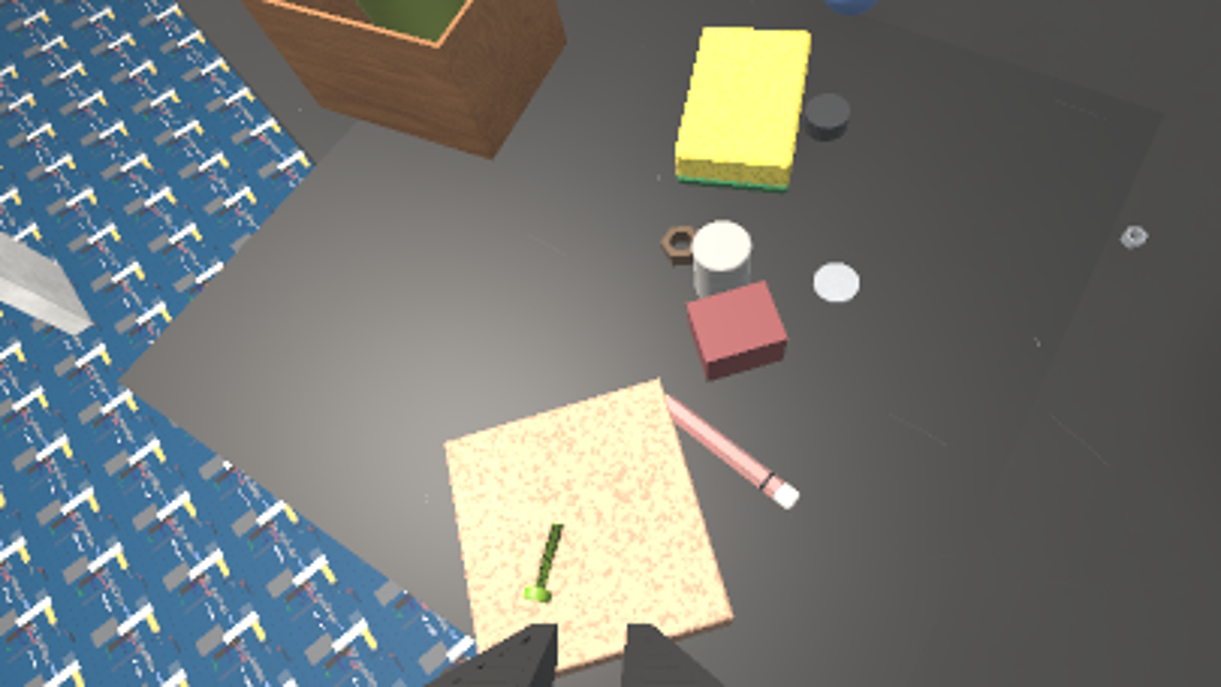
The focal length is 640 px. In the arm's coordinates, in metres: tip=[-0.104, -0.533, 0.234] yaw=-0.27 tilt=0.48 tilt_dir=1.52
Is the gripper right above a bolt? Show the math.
Bolt: pixel (547, 567)
Where the gripper would land: (672, 644)
Offset right in the picture ≈ -0.036 m
Offset up in the picture ≈ 0.024 m
Picture right, in the arm's axes = (cos(yaw), sin(yaw)) = (cos(-0.27), sin(-0.27)) = (0.964, -0.267)
Picture up, in the arm's axes = (-sin(yaw), cos(yaw)) = (0.267, 0.964)
Move = offset right * picture right + offset up * picture up = -0.036 * (0.964, -0.267) + 0.024 * (0.267, 0.964) = (-0.028, 0.033) m
New position = tip + move = (-0.104, -0.533) + (-0.028, 0.033) = (-0.132, -0.500) m
Length of the move = sqrt((-0.028)^2 + 0.033^2) = 0.043 m
Lined up (within 0.02 m)? 0.043 >= 0.02, so no
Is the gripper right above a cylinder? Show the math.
Cylinder: pixel (722, 257)
Where the gripper would land: (672, 644)
Offset right in the picture ≈ 0.028 m
Offset up in the picture ≈ 0.180 m
Picture right, in the arm's axes = (cos(yaw), sin(yaw)) = (cos(-0.27), sin(-0.27)) = (0.964, -0.267)
Picture up, in the arm's axes = (-sin(yaw), cos(yaw)) = (0.267, 0.964)
Move = offset right * picture right + offset up * picture up = 0.028 * (0.964, -0.267) + 0.180 * (0.267, 0.964) = (0.075, 0.166) m
New position = tip + move = (-0.104, -0.533) + (0.075, 0.166) = (-0.029, -0.367) m
Length of the move = sqrt(0.075^2 + 0.166^2) = 0.182 m
Lined up (within 0.02 m)? 0.182 >= 0.02, so no
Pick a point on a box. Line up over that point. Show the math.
Box: pixel (604, 534)
Where the gripper would land: (672, 644)
Offset right in the picture ≈ -0.017 m
Offset up in the picture ≈ 0.037 m
Picture right, in the arm's axes = (cos(yaw), sin(yaw)) = (cos(-0.27), sin(-0.27)) = (0.964, -0.267)
Picture up, in the arm's axes = (-sin(yaw), cos(yaw)) = (0.267, 0.964)
Move = offset right * picture right + offset up * picture up = -0.017 * (0.964, -0.267) + 0.037 * (0.267, 0.964) = (-0.007, 0.040) m
New position = tip + move = (-0.104, -0.533) + (-0.007, 0.040) = (-0.111, -0.493) m
Length of the move = sqrt((-0.007)^2 + 0.040^2) = 0.041 m
Lined up before the move (within 0.02 m)? 0.041 >= 0.02, so no
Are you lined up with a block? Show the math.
Block: pixel (737, 329)
Where the gripper would land: (672, 644)
Offset right in the picture ≈ 0.034 m
Offset up in the picture ≈ 0.145 m
Picture right, in the arm's axes = (cos(yaw), sin(yaw)) = (cos(-0.27), sin(-0.27)) = (0.964, -0.267)
Picture up, in the arm's axes = (-sin(yaw), cos(yaw)) = (0.267, 0.964)
Move = offset right * picture right + offset up * picture up = 0.034 * (0.964, -0.267) + 0.145 * (0.267, 0.964) = (0.071, 0.131) m
New position = tip + move = (-0.104, -0.533) + (0.071, 0.131) = (-0.033, -0.402) m
Length of the move = sqrt(0.071^2 + 0.131^2) = 0.149 m
Lined up (within 0.02 m)? 0.149 >= 0.02, so no
